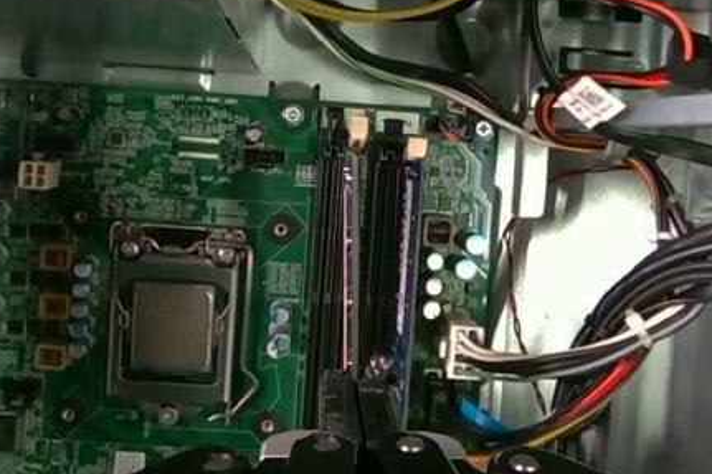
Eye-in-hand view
- Quick check: width of the CPU socket at pixel (179, 324)?
[1] 4.0 inches
[2] 8.2 inches
[3] 2.0 inches
- [3] 2.0 inches
- Estimate how far the CPU socket at pixel (179, 324) lies from the motherboard at pixel (121, 278) in the physical scene.
[1] 2.2 inches
[2] 1.1 inches
[3] 4.6 inches
- [2] 1.1 inches
